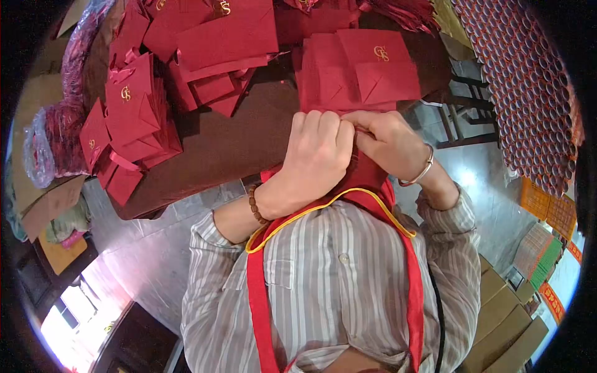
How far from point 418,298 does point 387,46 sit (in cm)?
37.5

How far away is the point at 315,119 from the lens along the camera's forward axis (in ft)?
0.633

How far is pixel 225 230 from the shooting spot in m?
0.257

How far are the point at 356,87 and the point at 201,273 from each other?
0.351 metres

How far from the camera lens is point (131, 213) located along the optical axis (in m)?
0.375

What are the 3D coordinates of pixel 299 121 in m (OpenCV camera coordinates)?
(0.001, -0.073, 0.200)

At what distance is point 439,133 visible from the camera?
2.615 feet

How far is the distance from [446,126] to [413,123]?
18.0cm

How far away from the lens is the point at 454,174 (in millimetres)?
877

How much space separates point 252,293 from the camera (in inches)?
6.49

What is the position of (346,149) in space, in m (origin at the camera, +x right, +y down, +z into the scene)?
(0.048, -0.040, 0.185)

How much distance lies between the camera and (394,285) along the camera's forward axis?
0.156 metres

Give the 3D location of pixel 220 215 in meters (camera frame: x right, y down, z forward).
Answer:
(-0.115, 0.038, 0.262)

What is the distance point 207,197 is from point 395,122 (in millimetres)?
987

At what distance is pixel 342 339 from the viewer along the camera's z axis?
12.3 centimetres

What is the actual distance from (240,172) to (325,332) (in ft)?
1.150

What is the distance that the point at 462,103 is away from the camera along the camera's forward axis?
2.115 ft

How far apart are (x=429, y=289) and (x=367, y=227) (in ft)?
0.343
